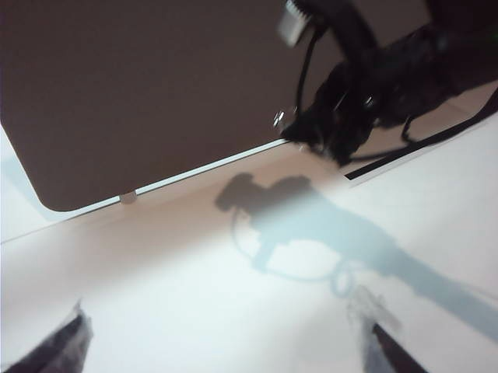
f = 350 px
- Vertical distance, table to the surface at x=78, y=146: 11.9 centimeters
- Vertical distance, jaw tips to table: 28.2 centimeters
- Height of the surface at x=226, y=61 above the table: 18.3 centimeters
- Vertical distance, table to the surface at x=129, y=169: 6.3 centimeters
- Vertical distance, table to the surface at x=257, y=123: 7.4 centimeters
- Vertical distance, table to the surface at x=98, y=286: 0.0 centimeters
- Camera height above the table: 37.5 centimeters
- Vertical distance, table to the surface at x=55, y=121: 15.8 centimeters
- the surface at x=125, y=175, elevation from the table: 5.5 centimeters
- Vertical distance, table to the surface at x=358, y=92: 24.7 centimeters
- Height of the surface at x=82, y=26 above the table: 24.9 centimeters
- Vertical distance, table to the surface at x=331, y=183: 0.0 centimeters
